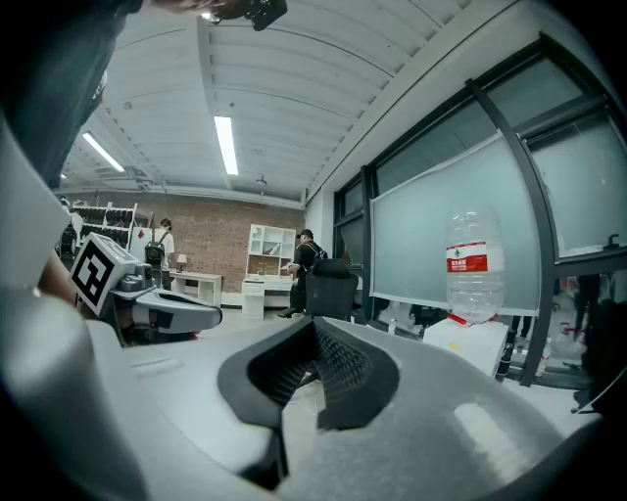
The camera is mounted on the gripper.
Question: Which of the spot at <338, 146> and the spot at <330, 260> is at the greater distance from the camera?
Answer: spot at <338, 146>

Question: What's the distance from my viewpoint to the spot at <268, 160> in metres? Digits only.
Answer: 2.3

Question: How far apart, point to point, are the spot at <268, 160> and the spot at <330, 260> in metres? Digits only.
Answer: 2.0

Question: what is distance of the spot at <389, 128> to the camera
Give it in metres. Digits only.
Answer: 1.3

